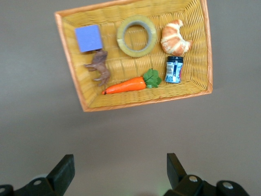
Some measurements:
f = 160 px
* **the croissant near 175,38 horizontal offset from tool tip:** right: 14 centimeters
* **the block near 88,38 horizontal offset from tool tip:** left: 10 centimeters
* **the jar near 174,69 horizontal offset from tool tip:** right: 14 centimeters
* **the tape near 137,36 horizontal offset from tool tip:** right: 3 centimeters
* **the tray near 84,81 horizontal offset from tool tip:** left: 13 centimeters
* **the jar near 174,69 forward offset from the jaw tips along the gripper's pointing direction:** 31 centimeters
